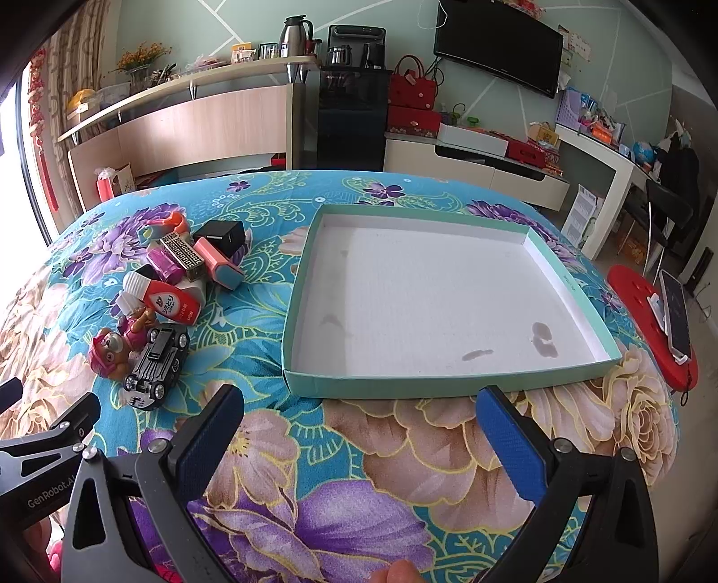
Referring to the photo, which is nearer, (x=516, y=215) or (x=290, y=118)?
(x=516, y=215)

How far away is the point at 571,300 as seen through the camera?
24.2cm

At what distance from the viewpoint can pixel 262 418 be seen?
15.9 cm

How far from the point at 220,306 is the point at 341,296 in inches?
4.37

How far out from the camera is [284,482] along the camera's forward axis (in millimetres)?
132

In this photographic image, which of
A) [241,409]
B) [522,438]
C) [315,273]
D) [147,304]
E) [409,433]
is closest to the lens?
[522,438]

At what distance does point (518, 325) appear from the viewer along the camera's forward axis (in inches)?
8.89

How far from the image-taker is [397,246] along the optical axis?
30.4cm

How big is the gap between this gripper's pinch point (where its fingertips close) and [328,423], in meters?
0.05

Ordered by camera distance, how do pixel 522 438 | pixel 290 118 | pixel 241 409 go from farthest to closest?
pixel 290 118, pixel 241 409, pixel 522 438

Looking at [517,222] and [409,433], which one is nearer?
[409,433]

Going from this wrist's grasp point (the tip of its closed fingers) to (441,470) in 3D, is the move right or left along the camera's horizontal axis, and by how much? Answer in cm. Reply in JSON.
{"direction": "right", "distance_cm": 5.0}

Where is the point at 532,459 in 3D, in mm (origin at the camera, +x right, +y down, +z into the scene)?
(52, 45, 61)

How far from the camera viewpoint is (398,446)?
15.3 cm

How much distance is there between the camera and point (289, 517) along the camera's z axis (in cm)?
11.6

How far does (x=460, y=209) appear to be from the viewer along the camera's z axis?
0.39 metres

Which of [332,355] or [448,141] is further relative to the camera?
[448,141]

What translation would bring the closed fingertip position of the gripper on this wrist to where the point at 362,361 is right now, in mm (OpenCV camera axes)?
(3, 1, 66)

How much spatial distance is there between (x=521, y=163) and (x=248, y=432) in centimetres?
181.6

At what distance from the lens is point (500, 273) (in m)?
0.28

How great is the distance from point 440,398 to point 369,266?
15.0 centimetres

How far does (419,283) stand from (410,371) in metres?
0.10

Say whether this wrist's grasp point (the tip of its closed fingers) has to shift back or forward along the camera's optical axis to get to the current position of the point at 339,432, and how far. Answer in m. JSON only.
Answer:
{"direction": "forward", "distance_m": 0.029}

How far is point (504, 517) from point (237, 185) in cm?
54.0

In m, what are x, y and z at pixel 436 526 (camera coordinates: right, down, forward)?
(0.045, 0.124, 0.115)

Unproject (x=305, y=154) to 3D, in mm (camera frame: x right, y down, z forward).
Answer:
(-300, -887, 1382)

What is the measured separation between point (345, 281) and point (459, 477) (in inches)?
7.48
